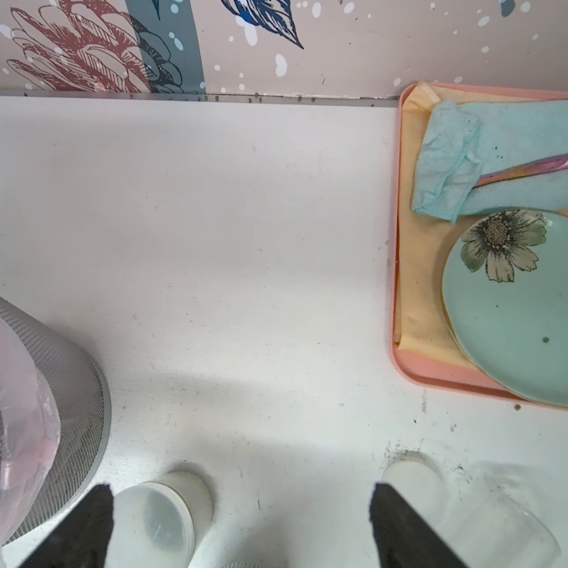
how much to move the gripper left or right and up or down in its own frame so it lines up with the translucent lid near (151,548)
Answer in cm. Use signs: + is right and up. -5.7, -14.4
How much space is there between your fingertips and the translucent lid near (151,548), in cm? 17.1
